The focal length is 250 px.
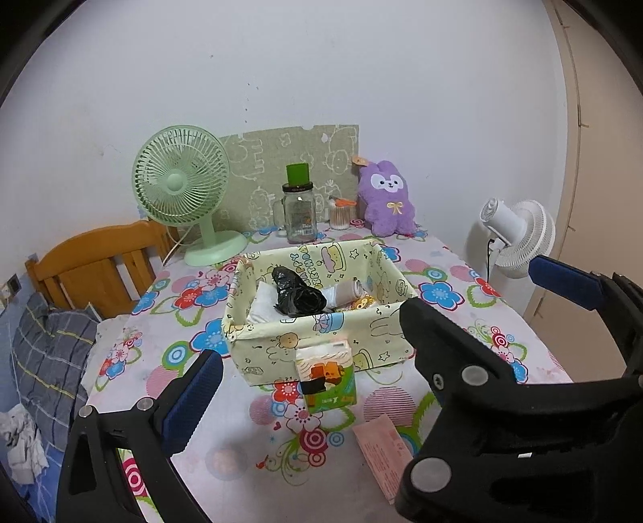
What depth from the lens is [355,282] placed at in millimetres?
301

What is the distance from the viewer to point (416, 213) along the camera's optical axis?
2.465 ft

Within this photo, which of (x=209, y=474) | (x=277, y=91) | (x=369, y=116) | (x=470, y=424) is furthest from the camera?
(x=369, y=116)

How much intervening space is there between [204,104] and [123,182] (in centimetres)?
34.6

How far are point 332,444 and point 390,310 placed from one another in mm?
146

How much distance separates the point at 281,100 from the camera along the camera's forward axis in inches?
20.43

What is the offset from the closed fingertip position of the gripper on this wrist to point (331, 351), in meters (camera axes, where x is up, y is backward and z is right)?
(-0.029, -0.089, 0.007)

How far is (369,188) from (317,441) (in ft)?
1.880

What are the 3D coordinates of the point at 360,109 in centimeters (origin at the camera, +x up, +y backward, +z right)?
(47.4, -56.0, 10.1)

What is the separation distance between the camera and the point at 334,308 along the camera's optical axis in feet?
1.034

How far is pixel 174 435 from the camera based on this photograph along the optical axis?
6.1 centimetres

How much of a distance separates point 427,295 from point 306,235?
0.315 meters

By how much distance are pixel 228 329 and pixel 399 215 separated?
512mm

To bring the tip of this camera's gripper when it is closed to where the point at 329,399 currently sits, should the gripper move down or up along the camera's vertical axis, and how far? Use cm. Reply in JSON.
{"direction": "down", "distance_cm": 8.3}

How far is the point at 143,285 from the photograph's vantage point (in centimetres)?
69.2

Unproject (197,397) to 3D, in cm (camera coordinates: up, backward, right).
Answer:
(-4.7, -8.2, -5.1)

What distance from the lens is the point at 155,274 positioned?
70.8 centimetres

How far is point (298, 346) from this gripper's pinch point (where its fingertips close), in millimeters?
111

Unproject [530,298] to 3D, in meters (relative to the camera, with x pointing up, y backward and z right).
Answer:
(-0.102, -1.076, 1.214)

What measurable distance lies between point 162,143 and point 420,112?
682 millimetres

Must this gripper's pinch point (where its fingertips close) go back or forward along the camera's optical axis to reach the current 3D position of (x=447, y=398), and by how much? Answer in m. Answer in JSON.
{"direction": "back", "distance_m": 0.077}

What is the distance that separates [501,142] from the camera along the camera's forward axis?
633mm

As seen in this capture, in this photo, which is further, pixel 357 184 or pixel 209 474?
pixel 357 184

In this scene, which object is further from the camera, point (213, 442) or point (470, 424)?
point (213, 442)

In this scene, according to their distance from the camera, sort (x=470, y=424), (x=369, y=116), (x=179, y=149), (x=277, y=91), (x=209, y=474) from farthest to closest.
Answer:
1. (x=369, y=116)
2. (x=277, y=91)
3. (x=179, y=149)
4. (x=209, y=474)
5. (x=470, y=424)

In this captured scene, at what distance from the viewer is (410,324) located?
90mm

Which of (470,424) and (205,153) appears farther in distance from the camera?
(205,153)
